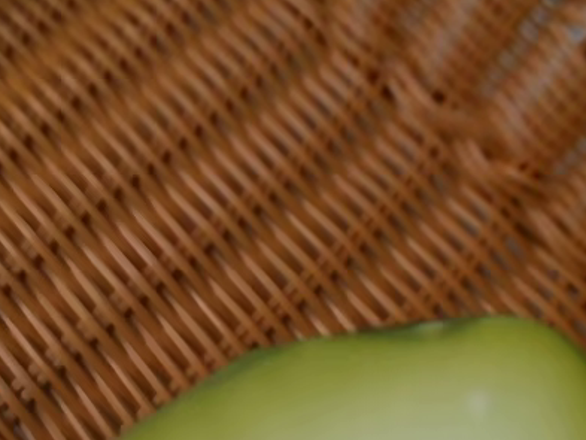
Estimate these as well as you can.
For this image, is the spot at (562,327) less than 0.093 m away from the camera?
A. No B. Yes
A

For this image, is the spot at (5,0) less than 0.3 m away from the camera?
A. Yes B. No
A

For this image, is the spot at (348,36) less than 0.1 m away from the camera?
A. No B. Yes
A

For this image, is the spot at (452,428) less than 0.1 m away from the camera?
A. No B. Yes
B

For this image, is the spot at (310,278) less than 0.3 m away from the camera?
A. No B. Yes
B

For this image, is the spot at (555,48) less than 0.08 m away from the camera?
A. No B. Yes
A

